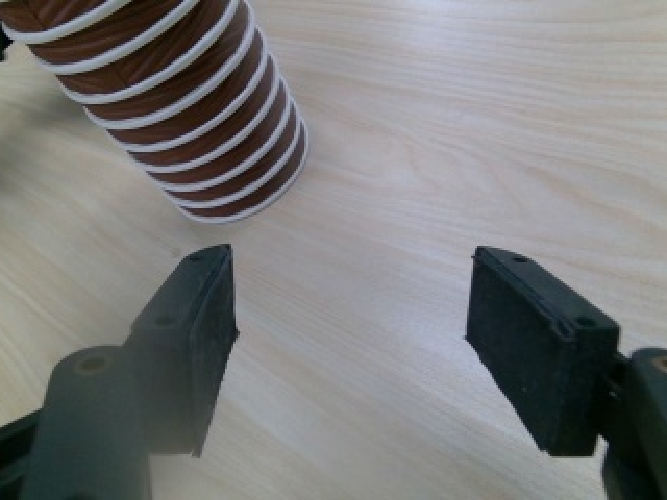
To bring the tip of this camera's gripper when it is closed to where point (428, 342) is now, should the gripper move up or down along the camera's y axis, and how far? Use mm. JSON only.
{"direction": "down", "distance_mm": 27}

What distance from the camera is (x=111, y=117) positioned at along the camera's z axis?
0.591 ft

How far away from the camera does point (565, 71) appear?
22.5cm

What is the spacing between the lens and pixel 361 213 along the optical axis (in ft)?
0.713

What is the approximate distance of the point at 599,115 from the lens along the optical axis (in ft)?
0.680

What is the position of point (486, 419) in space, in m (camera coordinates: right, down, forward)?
(0.052, 0.058, 0.158)

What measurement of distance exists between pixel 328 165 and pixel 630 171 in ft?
0.440

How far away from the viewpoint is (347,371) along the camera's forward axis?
18.0 centimetres

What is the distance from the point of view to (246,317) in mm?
206

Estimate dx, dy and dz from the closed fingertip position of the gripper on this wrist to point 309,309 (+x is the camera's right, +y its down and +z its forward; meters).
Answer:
(-0.014, 0.018, 0.086)

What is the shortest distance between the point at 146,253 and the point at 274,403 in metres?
0.118

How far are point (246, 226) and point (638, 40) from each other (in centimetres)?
21.0

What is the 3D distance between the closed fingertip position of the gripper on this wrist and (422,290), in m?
0.083

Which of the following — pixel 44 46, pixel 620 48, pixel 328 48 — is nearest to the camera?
pixel 44 46

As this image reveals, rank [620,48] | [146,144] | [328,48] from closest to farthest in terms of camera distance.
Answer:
[146,144] → [620,48] → [328,48]

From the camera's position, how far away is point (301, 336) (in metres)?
0.194

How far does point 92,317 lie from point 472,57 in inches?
9.76

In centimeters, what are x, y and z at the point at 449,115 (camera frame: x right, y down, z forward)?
(5.8, -6.8, 23.3)

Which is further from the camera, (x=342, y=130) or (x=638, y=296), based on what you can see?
(x=342, y=130)

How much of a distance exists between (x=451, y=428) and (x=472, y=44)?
203 mm

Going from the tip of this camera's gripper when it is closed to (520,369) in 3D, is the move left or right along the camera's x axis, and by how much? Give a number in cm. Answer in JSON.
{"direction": "right", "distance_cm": 3.1}

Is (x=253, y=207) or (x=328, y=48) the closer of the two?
(x=253, y=207)

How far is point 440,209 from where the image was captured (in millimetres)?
206

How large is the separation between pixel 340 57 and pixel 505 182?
141mm

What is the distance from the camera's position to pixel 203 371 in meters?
0.080

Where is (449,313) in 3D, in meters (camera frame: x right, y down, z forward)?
(0.045, 0.025, 0.180)

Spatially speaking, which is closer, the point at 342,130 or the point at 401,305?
the point at 401,305
